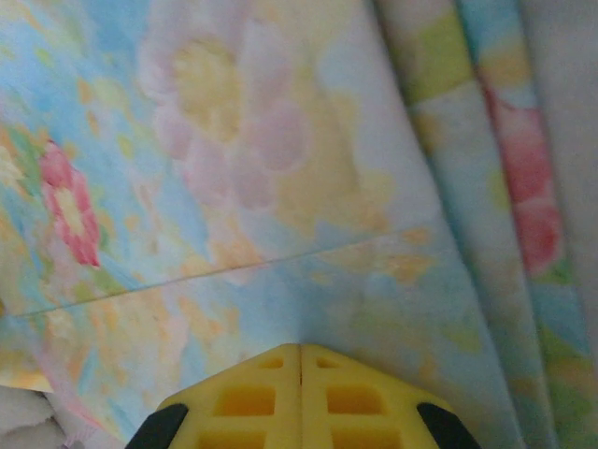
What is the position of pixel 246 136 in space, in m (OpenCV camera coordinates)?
(-0.011, -0.020, 0.084)

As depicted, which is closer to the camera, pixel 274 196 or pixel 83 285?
pixel 274 196

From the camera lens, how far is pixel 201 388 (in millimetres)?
69

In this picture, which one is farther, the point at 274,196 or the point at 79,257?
the point at 79,257

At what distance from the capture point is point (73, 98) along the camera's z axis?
0.397ft

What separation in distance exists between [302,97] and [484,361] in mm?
63

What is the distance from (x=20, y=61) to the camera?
0.130 meters

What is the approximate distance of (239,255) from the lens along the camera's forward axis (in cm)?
9.9

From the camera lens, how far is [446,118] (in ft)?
0.206

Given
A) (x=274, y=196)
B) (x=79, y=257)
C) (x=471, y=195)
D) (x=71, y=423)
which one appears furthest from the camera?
(x=71, y=423)

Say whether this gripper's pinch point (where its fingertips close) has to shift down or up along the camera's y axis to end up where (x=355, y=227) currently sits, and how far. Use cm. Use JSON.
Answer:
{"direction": "up", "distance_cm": 3.5}

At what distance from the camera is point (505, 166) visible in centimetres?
6.1

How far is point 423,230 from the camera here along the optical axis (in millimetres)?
69

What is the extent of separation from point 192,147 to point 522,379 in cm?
9.0

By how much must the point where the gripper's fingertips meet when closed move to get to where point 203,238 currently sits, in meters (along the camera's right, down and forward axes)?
(-0.028, -0.032, 0.012)

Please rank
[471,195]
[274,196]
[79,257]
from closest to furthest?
[471,195]
[274,196]
[79,257]

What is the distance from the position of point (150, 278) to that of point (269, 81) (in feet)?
0.281

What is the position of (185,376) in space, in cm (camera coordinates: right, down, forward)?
(-4.0, 5.5, 13.4)

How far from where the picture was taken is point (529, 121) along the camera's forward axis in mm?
57

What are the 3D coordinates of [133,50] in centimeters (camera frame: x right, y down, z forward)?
(-4.3, -4.7, 9.6)

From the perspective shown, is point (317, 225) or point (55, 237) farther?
point (55, 237)

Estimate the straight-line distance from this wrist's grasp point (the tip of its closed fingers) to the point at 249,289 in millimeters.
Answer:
24

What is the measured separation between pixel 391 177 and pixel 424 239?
1.4cm

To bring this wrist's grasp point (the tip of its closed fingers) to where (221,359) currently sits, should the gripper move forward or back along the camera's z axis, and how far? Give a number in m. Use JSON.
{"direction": "forward", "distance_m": 0.025}

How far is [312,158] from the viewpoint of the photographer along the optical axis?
0.252 ft

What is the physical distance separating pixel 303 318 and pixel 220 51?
65 millimetres
